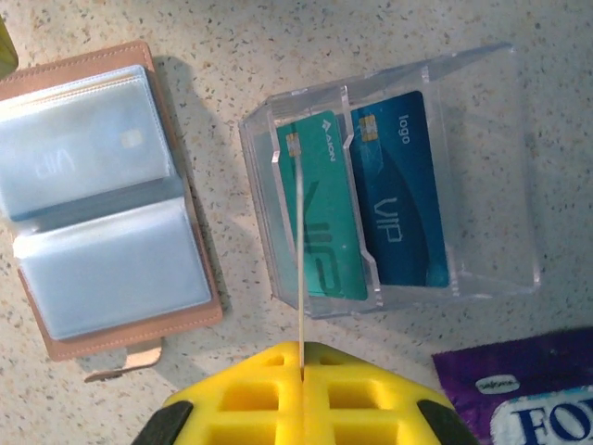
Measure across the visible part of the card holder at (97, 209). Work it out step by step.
Real span ≈ 17.5 cm
Edges: (60, 61), (138, 367)
Apparent span = sqrt((138 - 60)^2 + (367 - 61)^2) = 316 px
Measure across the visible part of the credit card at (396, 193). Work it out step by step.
Real span ≈ 8.3 cm
Edges: (383, 101), (409, 285)
Apparent span = sqrt((409 - 383)^2 + (285 - 101)^2) = 186 px
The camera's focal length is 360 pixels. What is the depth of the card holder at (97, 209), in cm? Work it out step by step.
Distance from the camera = focal length * real span / apparent span = 360 * 17.5 / 316 = 19.9 cm
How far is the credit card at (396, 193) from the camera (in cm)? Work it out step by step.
Distance from the camera = focal length * real span / apparent span = 360 * 8.3 / 186 = 16.1 cm
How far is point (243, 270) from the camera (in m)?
0.211
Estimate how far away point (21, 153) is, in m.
0.188
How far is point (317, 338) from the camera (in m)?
0.218
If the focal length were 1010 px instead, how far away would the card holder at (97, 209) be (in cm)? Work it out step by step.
Distance from the camera = focal length * real span / apparent span = 1010 * 17.5 / 316 = 55.9 cm
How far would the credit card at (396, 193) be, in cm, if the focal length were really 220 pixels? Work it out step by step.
Distance from the camera = focal length * real span / apparent span = 220 * 8.3 / 186 = 9.8 cm
